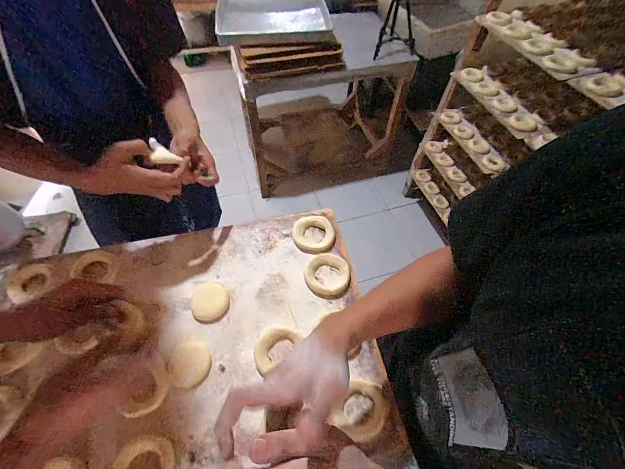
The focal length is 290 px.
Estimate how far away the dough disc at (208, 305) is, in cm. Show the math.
Endpoints: (210, 282), (210, 323)
Physical span ≈ 7.2 cm
Apparent span = 323 − 282 = 41 px
Depth = focal length × physical span ÷ apparent span = 290 × 7.2 ÷ 41 = 50.9 cm
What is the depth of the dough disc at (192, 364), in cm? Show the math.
Endpoints: (189, 340), (189, 389)
Physical span ≈ 7.6 cm
Apparent span = 389 − 340 = 49 px
Depth = focal length × physical span ÷ apparent span = 290 × 7.6 ÷ 49 = 45.0 cm
